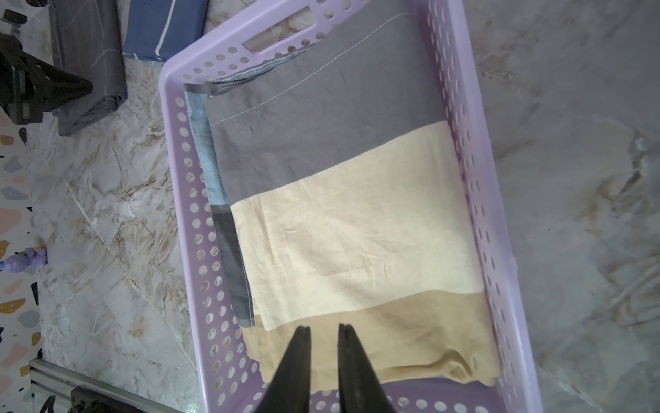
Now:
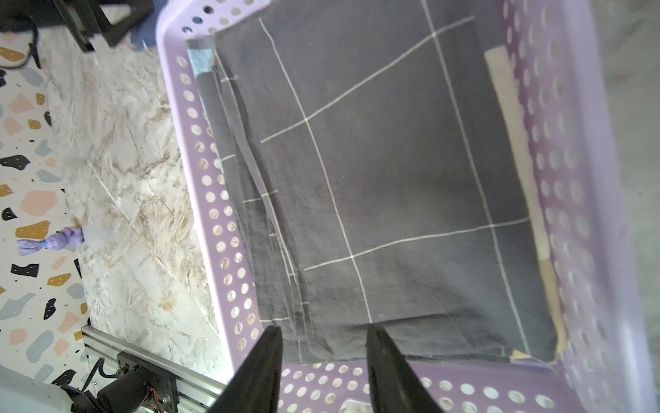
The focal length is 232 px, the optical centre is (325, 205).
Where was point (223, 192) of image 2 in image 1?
[208, 219]
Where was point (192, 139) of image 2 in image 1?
[184, 170]
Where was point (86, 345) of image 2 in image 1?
[32, 382]
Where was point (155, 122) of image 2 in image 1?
[143, 147]
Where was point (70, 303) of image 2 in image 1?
[20, 332]
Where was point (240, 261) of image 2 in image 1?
[220, 285]
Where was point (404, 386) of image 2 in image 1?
on the gripper
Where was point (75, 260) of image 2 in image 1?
[33, 284]
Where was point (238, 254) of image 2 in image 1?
[219, 278]
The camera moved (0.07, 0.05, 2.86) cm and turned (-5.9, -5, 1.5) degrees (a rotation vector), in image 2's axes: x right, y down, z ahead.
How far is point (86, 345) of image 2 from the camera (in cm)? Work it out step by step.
Same point in image 1: (32, 382)
Lens distortion: small, but non-square pixels can throw off triangulation
Estimated depth ≈ 60.3 cm
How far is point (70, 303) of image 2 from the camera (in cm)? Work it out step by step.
Same point in image 1: (20, 332)
Lens distortion: small, but non-square pixels can throw off triangulation
Estimated depth ≈ 59.1 cm
